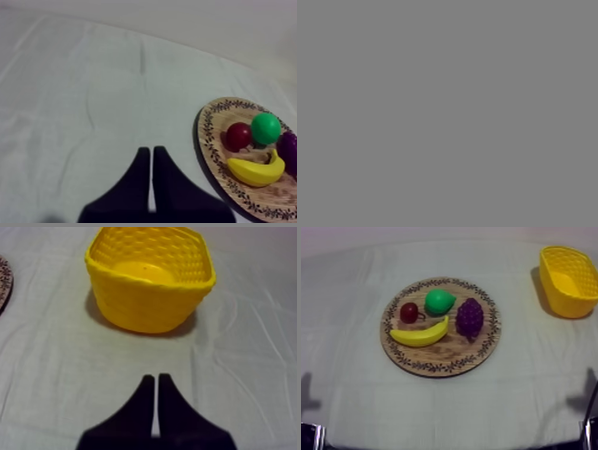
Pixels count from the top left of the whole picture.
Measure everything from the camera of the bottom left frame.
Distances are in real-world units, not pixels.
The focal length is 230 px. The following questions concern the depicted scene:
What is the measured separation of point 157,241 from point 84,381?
303 millimetres

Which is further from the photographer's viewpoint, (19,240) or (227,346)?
(19,240)

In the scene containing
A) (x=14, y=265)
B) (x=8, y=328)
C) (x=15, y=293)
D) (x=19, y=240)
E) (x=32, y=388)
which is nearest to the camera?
(x=32, y=388)

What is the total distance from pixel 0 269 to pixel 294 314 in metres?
0.661

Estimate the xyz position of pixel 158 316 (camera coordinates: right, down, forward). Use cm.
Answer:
(1.3, -3.0, 30.8)

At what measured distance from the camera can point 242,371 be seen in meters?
0.339

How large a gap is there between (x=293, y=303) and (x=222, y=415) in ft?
1.399

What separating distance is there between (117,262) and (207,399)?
302mm

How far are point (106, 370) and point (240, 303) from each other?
320 millimetres

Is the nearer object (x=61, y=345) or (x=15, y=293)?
(x=61, y=345)

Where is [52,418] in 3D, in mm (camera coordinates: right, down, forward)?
(-110, 89, 234)

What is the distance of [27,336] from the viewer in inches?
11.57

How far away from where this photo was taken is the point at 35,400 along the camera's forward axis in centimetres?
24.1

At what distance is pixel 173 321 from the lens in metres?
0.327

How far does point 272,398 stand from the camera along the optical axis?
31.6 centimetres

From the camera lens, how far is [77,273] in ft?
1.321

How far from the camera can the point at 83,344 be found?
0.309m

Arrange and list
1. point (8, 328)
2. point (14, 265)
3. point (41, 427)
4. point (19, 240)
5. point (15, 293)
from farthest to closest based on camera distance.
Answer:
point (19, 240)
point (14, 265)
point (15, 293)
point (8, 328)
point (41, 427)

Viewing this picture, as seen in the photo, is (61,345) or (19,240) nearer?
(61,345)

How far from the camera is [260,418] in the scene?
29.0 centimetres

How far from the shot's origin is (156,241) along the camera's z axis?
1.399 ft

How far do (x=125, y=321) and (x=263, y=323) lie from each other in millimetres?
288

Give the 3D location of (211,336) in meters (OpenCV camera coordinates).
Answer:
(0.104, -0.003, 0.372)
